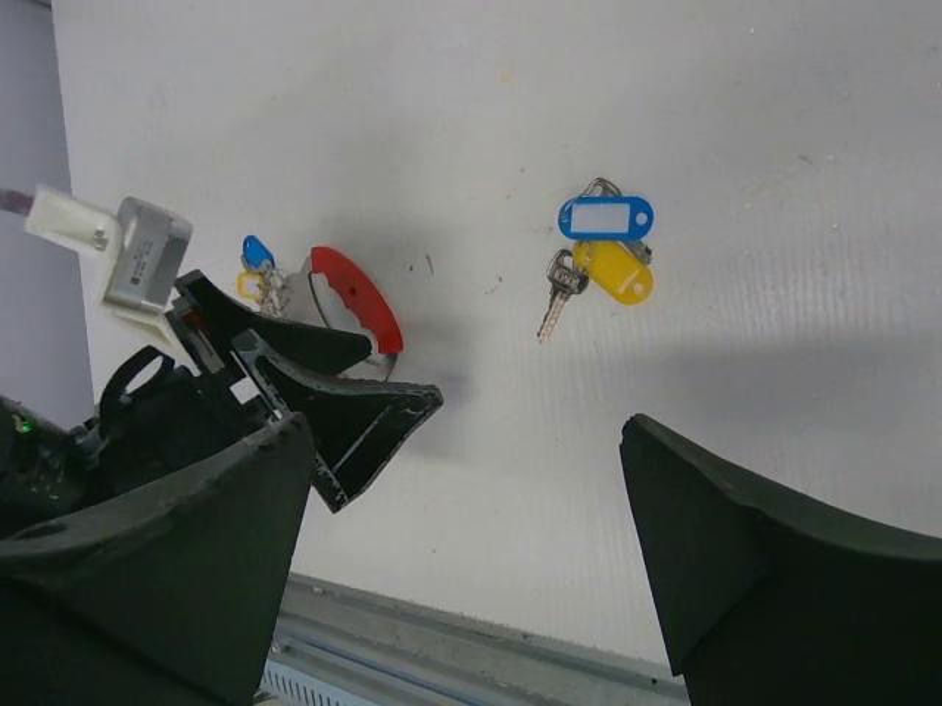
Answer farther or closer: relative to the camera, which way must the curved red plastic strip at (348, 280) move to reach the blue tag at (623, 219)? closer
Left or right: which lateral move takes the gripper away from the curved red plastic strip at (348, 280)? right
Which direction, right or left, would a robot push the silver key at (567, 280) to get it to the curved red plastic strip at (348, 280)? left
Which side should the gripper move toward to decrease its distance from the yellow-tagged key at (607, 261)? right
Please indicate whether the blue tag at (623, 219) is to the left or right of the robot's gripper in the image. right
